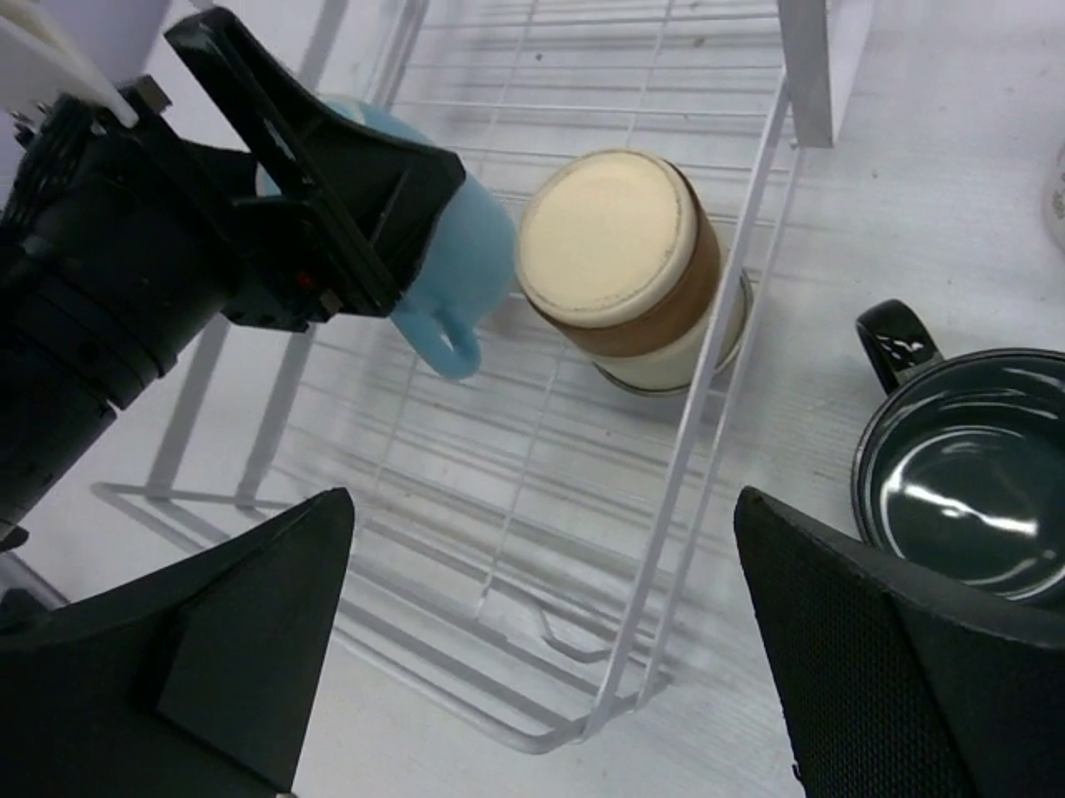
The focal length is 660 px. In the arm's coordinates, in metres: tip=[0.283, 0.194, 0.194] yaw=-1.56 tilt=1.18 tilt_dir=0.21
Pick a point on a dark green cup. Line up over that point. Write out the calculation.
Dark green cup: at (974, 482)
Going straight down, the gripper lands at: (649, 518)
Offset right in the picture ≈ 0.107 m
Offset up in the picture ≈ 0.017 m
Picture right, in the arm's axes = (cos(yaw), sin(yaw)) = (cos(-1.56), sin(-1.56)) = (0.011, -1.000)
Picture up, in the arm's axes = (-sin(yaw), cos(yaw)) = (1.000, 0.011)
Move = offset right · picture right + offset up · picture up = 0.107 · (0.011, -1.000) + 0.017 · (1.000, 0.011) = (0.018, -0.107) m
New position = tip + move = (0.283, 0.194) + (0.018, -0.107) = (0.301, 0.087) m
Length of the move = √(0.018² + (-0.107)²) = 0.109 m
Lined up to begin with (within 0.02 m)? 0.109 ≥ 0.02, so no
